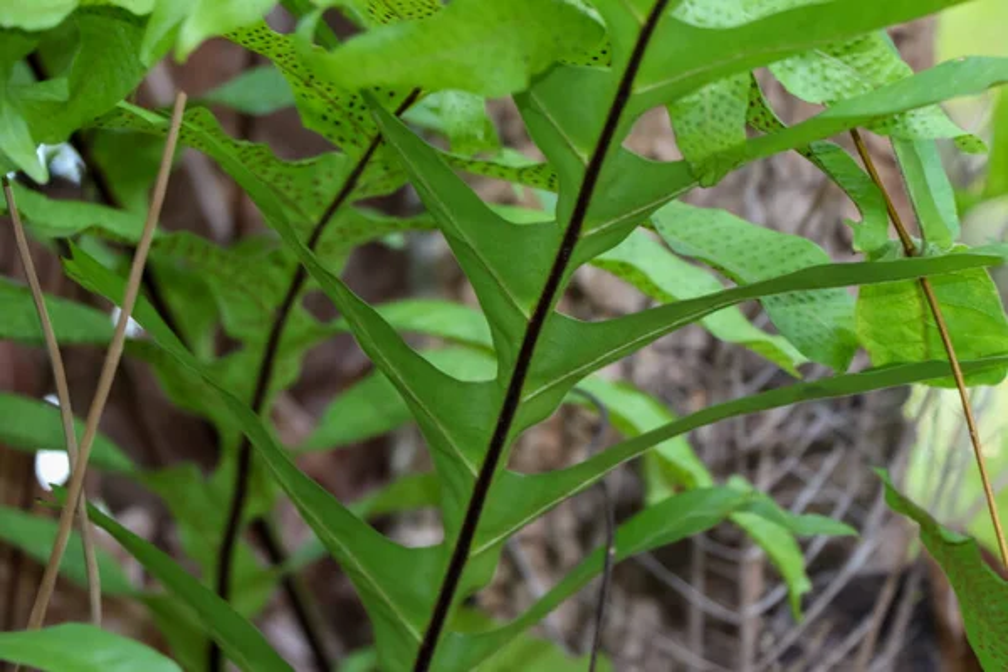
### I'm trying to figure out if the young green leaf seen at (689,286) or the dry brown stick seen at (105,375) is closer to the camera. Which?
The dry brown stick sits closer.

